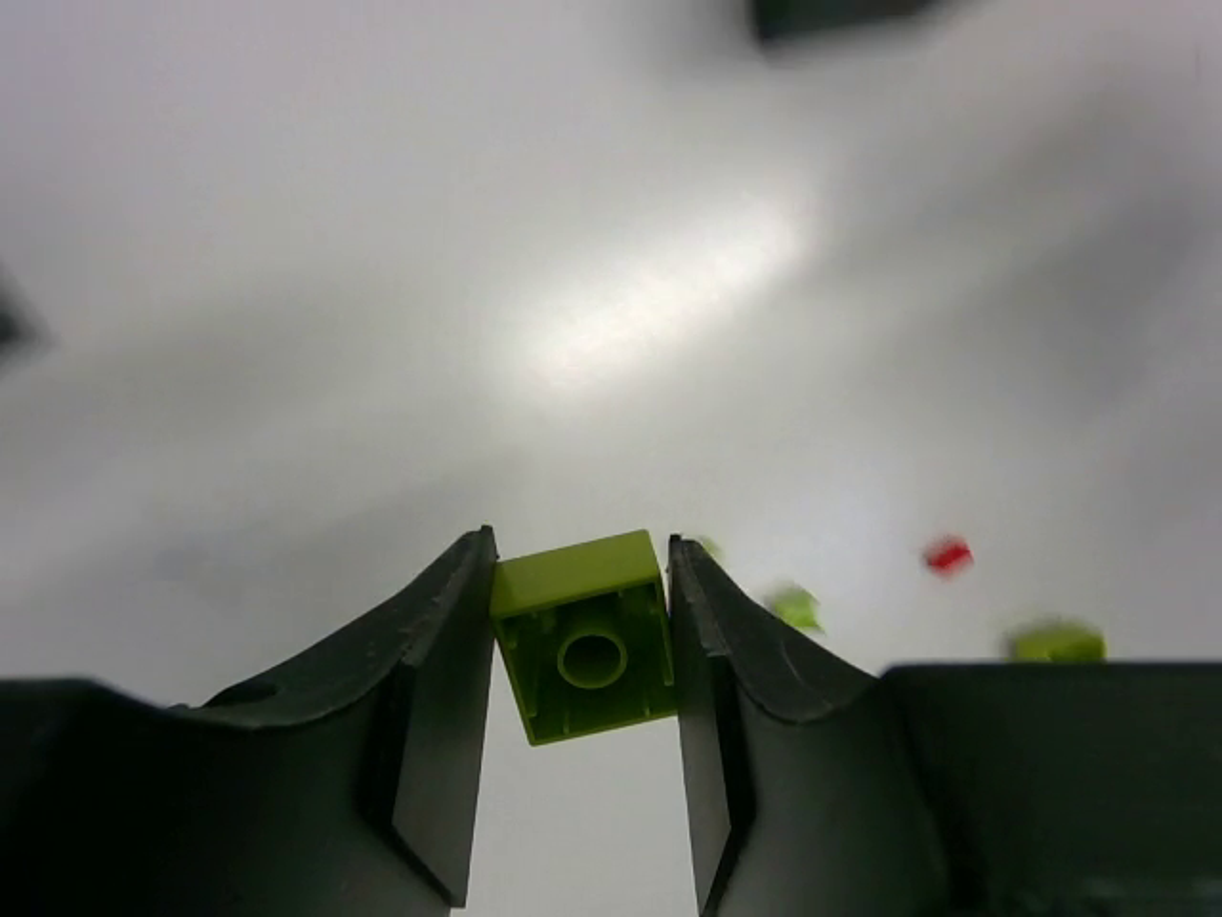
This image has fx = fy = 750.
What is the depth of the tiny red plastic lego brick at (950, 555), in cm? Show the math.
Physical span ≈ 2.1 cm
Edges: (928, 567), (969, 546)
Span in the image = √((969 − 928)² + (567 − 546)²) = 46 px
Distance from the camera = focal length × physical span ÷ span in the image = 750 × 2.1 ÷ 46 = 34.2 cm
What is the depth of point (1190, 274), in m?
0.339
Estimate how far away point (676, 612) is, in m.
0.121
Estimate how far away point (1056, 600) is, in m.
0.349
